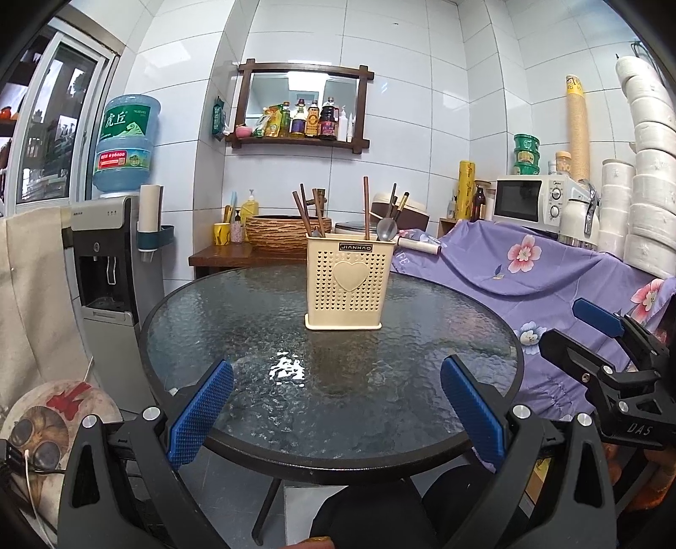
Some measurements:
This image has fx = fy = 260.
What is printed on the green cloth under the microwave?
The cloth is purple, with flowers on it.
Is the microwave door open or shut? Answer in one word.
Shut
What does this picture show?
A robot gripper faces a round glass table holding a cream utensil holder, in a white-tiled room with a water dispenser, a wall mirror with bottles and a microwave on a purple cloth.
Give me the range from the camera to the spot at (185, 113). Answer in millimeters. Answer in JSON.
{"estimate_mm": 780}
